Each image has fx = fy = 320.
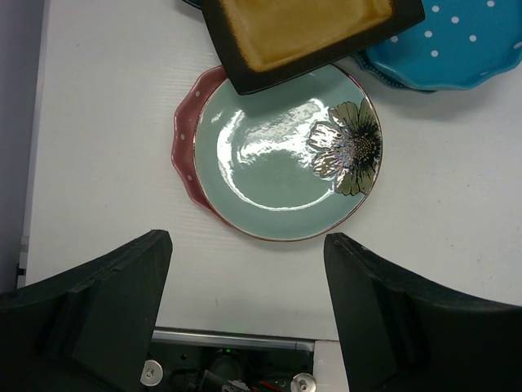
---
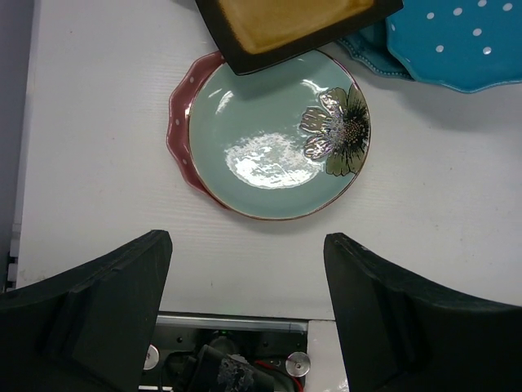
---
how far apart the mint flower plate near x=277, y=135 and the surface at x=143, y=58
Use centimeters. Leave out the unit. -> 18.5
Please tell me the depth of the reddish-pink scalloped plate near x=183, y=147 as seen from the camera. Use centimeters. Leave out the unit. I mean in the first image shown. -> 34.6
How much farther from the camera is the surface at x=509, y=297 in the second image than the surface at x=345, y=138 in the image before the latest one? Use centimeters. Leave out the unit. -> 5.4
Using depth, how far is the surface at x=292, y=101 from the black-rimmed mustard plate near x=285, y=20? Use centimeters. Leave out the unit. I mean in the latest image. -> 8.2
